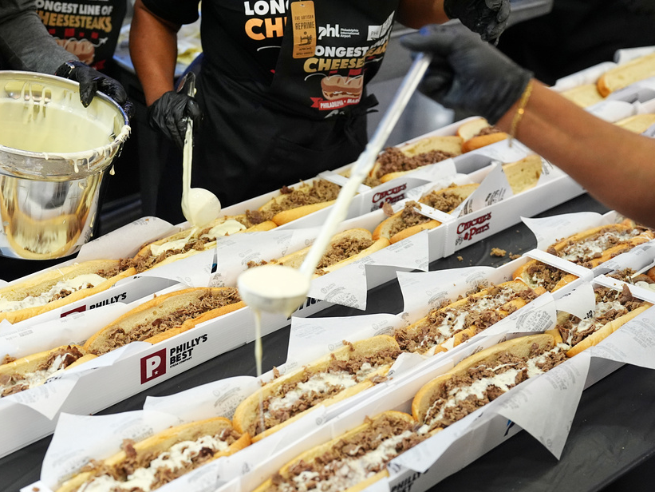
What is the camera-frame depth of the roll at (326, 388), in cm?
148.2
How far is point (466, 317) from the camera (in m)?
1.60
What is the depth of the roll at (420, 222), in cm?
192.5
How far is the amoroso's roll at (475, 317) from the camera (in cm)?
163.5
